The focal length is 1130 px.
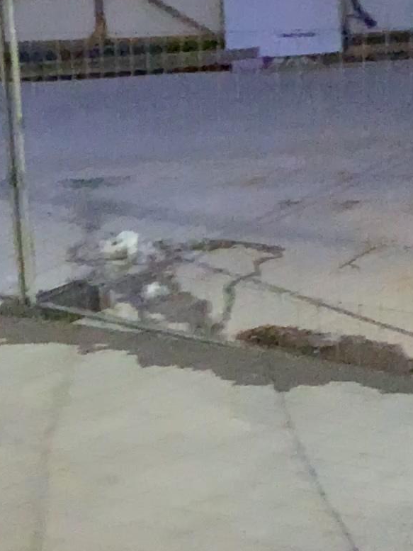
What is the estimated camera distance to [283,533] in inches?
130

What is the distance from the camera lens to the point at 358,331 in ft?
16.1

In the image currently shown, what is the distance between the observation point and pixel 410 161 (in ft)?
15.4

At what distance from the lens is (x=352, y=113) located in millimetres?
4843

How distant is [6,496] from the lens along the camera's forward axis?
3699 mm
